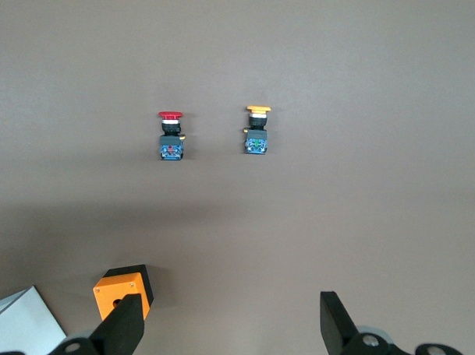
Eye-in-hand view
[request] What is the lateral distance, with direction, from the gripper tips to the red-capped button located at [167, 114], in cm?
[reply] left 11.9 cm
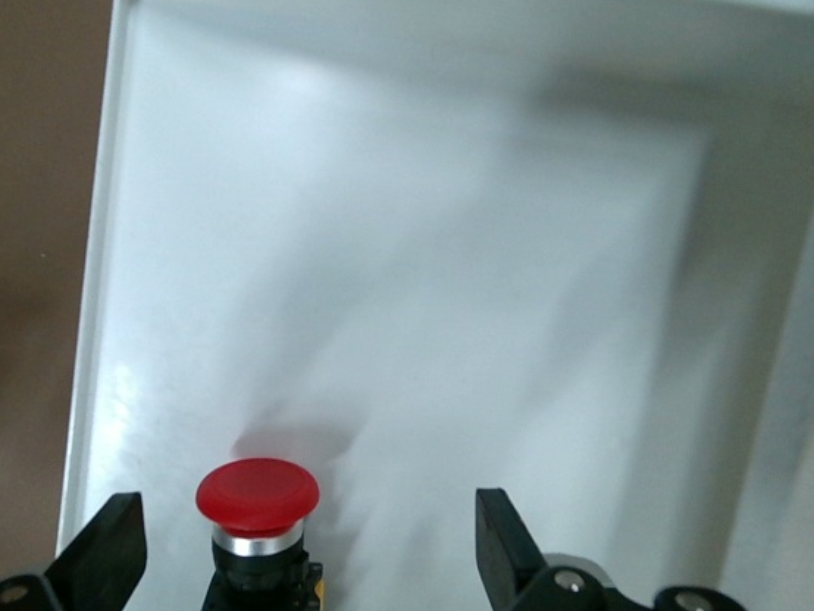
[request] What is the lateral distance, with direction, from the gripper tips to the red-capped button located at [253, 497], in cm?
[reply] left 2.0 cm
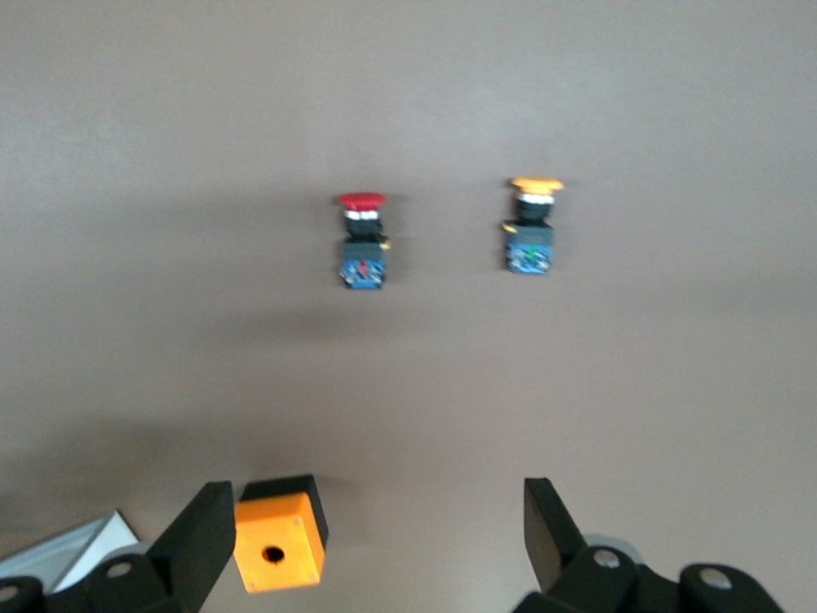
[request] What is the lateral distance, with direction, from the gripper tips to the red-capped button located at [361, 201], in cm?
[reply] left 2.6 cm
